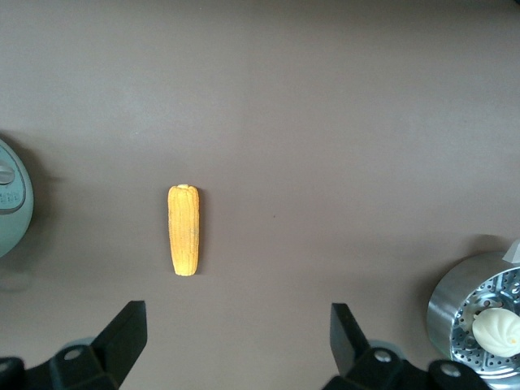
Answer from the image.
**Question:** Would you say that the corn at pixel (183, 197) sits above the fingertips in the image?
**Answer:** yes

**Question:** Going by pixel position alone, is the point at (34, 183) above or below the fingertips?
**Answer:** above

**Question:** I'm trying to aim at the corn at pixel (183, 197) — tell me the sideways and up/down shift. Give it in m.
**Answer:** 0.114 meters left, 0.018 meters up

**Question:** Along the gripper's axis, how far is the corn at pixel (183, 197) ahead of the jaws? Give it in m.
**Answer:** 0.353 meters

